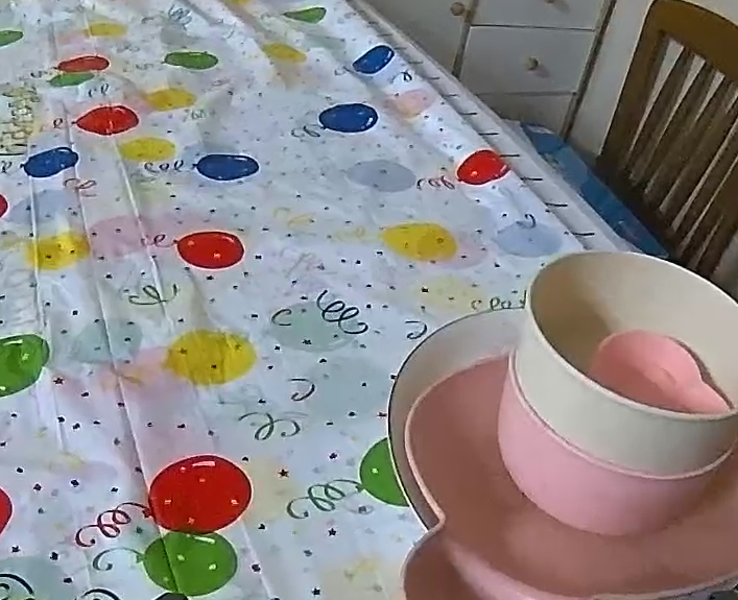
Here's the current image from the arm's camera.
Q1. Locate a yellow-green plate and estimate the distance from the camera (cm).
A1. I can't spot any yellow-green plate.

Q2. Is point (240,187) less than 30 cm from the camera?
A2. No

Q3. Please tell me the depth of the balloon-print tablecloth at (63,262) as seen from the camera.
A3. The depth is 47.6 cm.

